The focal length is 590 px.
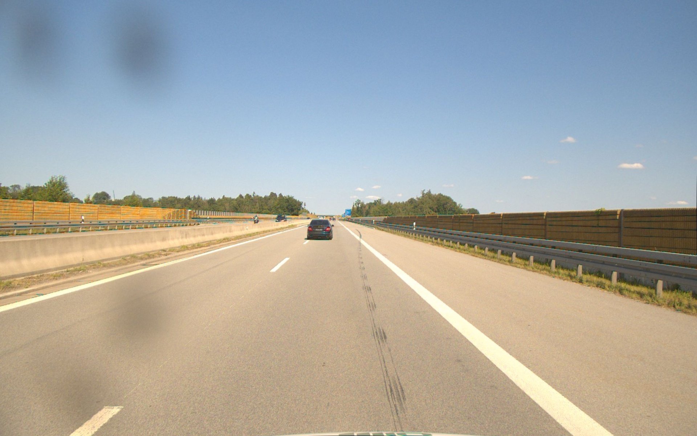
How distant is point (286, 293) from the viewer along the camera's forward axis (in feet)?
38.8

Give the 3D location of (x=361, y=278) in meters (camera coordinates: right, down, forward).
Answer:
(0.19, 1.57, 15.02)

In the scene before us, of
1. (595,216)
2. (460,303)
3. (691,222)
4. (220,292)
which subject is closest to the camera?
(460,303)

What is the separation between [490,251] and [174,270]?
53.9ft

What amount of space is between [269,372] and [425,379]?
1546mm

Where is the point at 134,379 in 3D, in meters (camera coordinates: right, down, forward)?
(-2.06, 1.47, 5.50)

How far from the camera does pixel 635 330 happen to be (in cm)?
830

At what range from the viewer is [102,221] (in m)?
53.0

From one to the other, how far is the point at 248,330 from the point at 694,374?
5309 mm

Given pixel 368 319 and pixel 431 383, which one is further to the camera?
pixel 368 319

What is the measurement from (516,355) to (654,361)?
1.48m

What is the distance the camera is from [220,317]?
894cm

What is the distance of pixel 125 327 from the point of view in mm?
8044

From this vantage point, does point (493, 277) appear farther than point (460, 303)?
Yes

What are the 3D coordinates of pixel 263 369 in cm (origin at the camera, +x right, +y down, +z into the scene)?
(-92, 150, 594)

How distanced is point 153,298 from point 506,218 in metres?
20.5

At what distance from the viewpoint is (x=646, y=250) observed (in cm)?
1282

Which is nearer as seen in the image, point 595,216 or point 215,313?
point 215,313

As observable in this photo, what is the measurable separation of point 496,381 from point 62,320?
6.33 metres

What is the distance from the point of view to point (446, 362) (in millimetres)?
6296

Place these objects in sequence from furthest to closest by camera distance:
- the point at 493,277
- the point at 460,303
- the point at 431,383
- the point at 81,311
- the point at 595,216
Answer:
the point at 595,216
the point at 493,277
the point at 460,303
the point at 81,311
the point at 431,383

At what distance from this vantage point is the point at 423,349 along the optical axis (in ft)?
22.6

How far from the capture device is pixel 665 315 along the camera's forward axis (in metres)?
9.72
